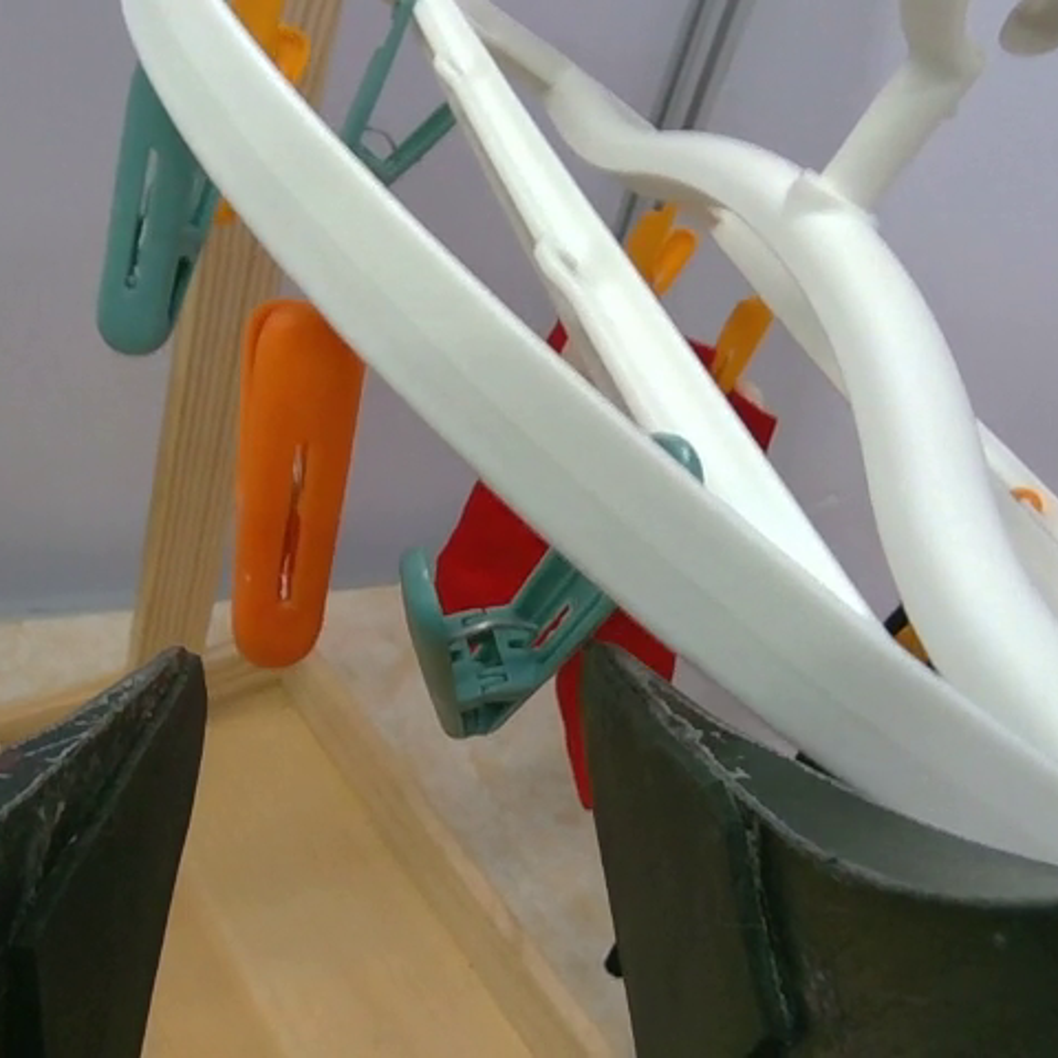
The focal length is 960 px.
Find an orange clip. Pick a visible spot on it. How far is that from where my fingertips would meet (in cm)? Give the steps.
Where the fingertips would meet: pixel (391, 667), depth ≈ 14.9 cm
Orange clip: pixel (294, 486), depth ≈ 15.4 cm
Forward = object depth − fingertip depth = 15.4 − 14.9 = 0.5 cm
Right of the fingertips ≈ -1.6 cm
Down from the fingertips ≈ -2.8 cm
Distance = √(forward² + right² + down²) = √(0.5² + (-1.6)² + (-2.8)²) = 3.3 cm
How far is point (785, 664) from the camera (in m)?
0.11
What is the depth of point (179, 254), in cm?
19.8
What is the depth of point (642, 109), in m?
0.71
